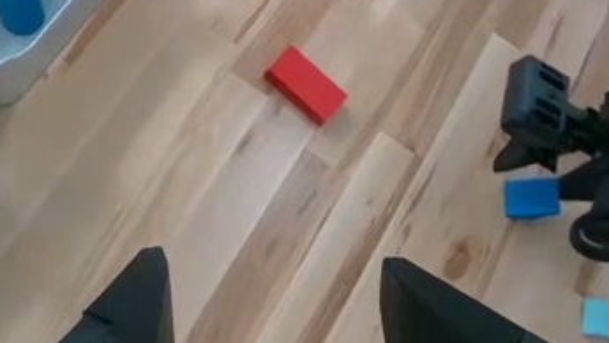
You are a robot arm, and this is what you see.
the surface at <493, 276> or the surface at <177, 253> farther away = The surface at <493, 276>.
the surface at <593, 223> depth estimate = 38.3 centimetres.
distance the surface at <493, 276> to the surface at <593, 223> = 9.9 centimetres.
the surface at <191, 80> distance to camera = 43.0 centimetres.
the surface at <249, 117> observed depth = 43.6 centimetres.
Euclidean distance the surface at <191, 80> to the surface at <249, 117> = 5.2 centimetres.
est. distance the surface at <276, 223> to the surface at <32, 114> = 19.0 centimetres.
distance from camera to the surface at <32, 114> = 39.3 centimetres.
